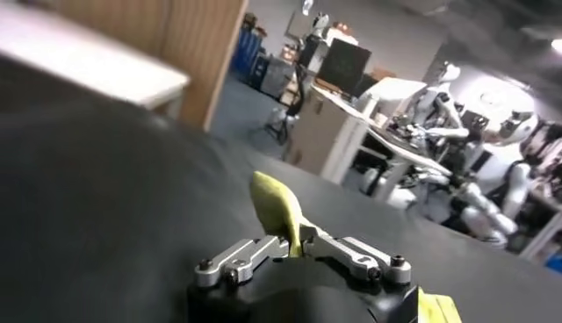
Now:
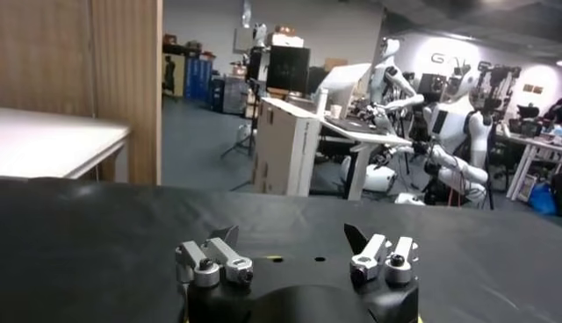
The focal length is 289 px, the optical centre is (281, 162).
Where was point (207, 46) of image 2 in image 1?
[262, 22]
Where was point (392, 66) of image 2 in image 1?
[446, 92]
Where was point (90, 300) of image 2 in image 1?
[175, 222]
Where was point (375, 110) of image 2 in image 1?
[415, 131]
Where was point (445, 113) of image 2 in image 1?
[489, 154]
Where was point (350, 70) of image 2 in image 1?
[404, 84]
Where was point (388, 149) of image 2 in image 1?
[418, 173]
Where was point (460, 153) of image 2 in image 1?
[492, 198]
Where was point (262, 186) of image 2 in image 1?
hidden
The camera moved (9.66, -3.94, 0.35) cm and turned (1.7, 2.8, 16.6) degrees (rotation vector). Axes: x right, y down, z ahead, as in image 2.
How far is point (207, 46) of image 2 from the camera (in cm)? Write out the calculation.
In image 1: (262, 22)
Lens distortion: small
With the camera's turn undone = (262, 22) rotated by (-1.7, -2.8, -16.6) degrees = (210, 44)
Disparity in x = 210 - 207 = 3 px, too small to triangulate
Depth: about 614.3 cm
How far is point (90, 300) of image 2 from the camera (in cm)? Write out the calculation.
In image 1: (175, 222)
Lens distortion: small
With the camera's turn undone = (175, 222) rotated by (-1.7, -2.8, -16.6) degrees = (181, 263)
Disparity in x = 181 - 90 = 91 px
Pixels from centre = 181 - 281 = -100 px
Depth = (focal length * move right - pixels from centre * move ahead) / disparity = (289 * 9.66 - (-100) * 0.35) / 91 = (2791.74 - (-35)) / 91 = 2826.74 / 91 = 31.1 cm
